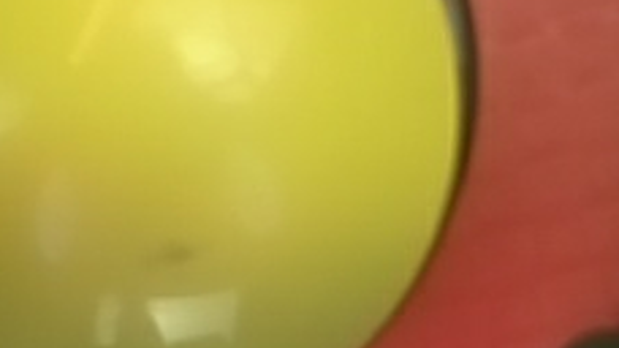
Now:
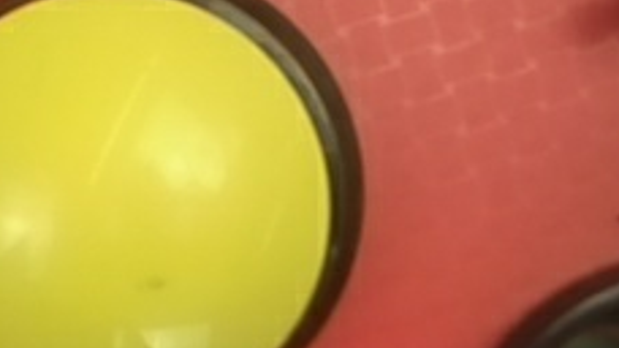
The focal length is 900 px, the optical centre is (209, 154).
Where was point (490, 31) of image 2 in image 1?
out of view
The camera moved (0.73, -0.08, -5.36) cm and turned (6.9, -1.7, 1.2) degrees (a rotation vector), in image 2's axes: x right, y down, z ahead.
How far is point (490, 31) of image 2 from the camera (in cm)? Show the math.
In image 1: out of view, so can't triangulate
Depth by eye ≈ 16.4 cm
